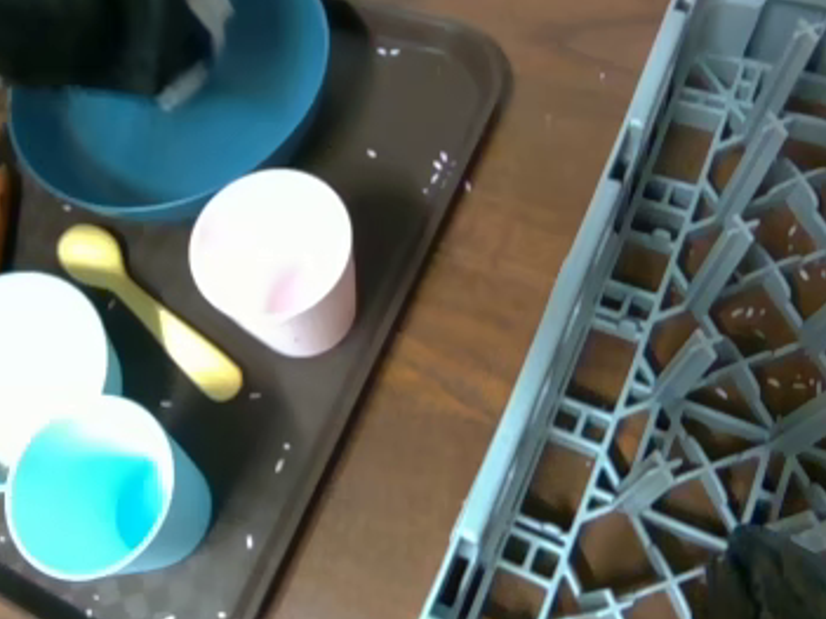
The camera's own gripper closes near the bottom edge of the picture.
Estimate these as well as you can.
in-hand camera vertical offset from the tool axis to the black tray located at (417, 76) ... Up: 1.0 centimetres.
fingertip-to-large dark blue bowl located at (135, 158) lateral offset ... Left: 12.5 centimetres.
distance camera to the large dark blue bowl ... 49.1 centimetres.
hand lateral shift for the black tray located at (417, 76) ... Right: 5.5 centimetres.
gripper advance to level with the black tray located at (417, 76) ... 42.3 centimetres.
